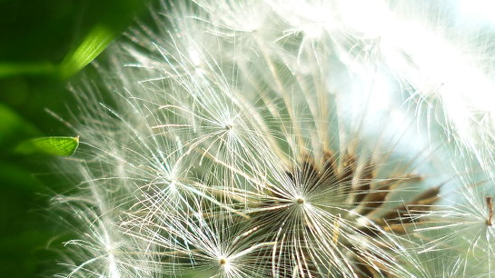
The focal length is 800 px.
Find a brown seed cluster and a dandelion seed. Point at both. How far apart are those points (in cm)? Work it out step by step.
Brown seed cluster: pixel (334, 229), depth ≈ 5.7 cm
Dandelion seed: pixel (319, 225), depth ≈ 5.7 cm
Difference across the image ≈ 0.1 cm
Depth difference = 5.7 - 5.7 = 0.0 cm
Distance = √(difference across the image² + depth difference²) = √(0.1² + 0.0²) = 0.1 cm
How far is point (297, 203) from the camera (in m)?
0.057
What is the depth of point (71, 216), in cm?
6.1
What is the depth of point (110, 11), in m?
0.057
